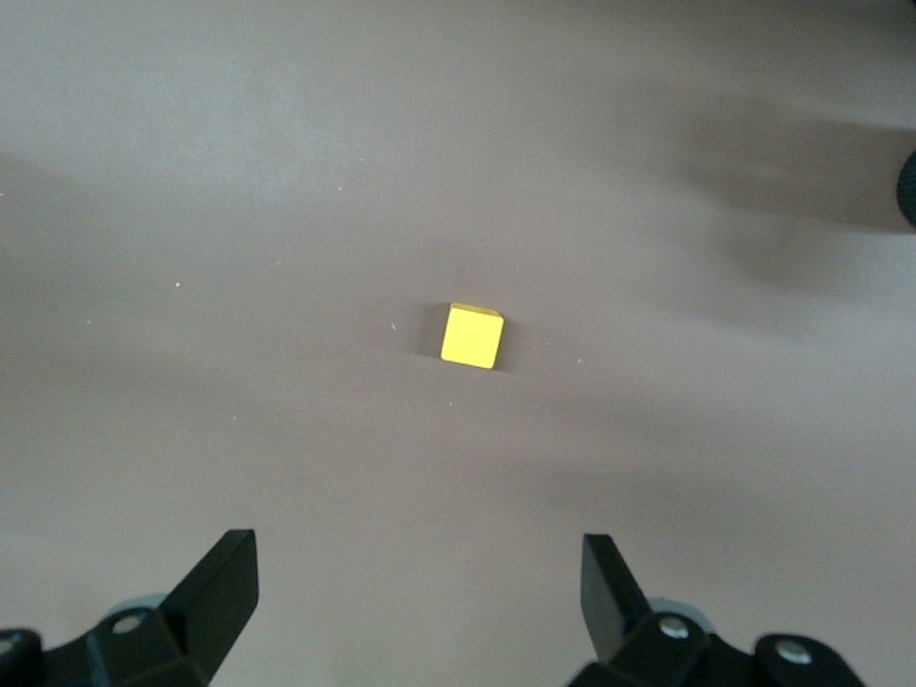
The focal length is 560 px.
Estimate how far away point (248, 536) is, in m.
0.15
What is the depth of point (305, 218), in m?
0.54
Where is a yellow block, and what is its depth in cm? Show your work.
Pixel: (475, 328)
Edges: (466, 363), (478, 307)
Size in the image = sqrt((478 - 466)^2 + (363 - 307)^2) = 57 px
Actual size: about 5.4 cm
Depth = focal length * actual size / size in the image = 560 * 5.4 / 57 = 53.1 cm
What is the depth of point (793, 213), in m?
0.54
